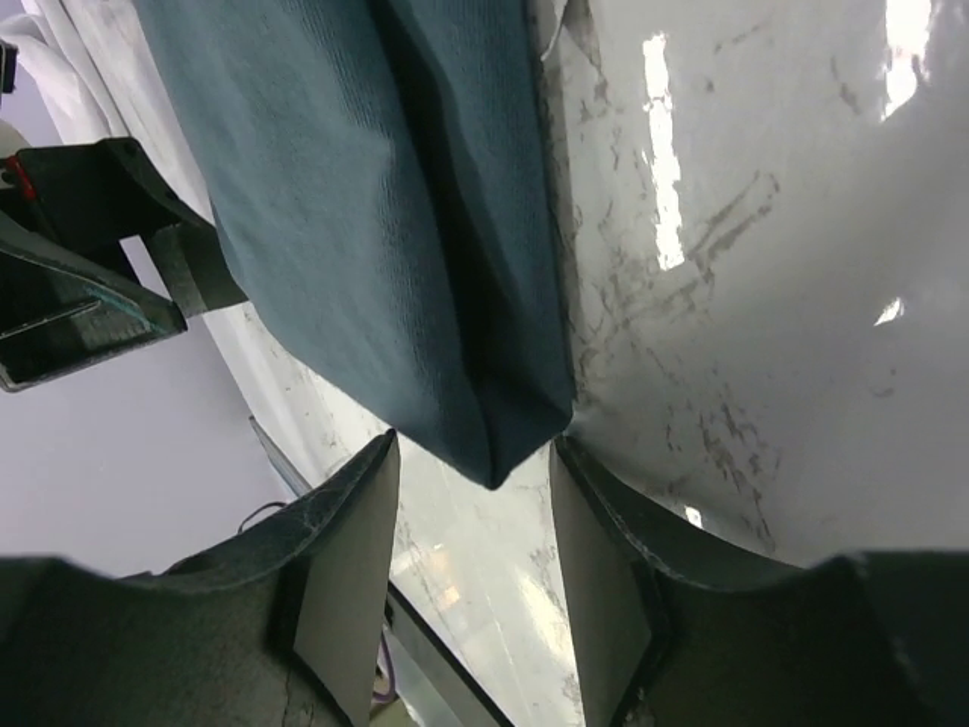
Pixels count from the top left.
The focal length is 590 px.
> Depth reading at the cloth at (361, 132)?
11.0 cm
> I'm aiming for the cloth at (361, 132): left or right from here?
left
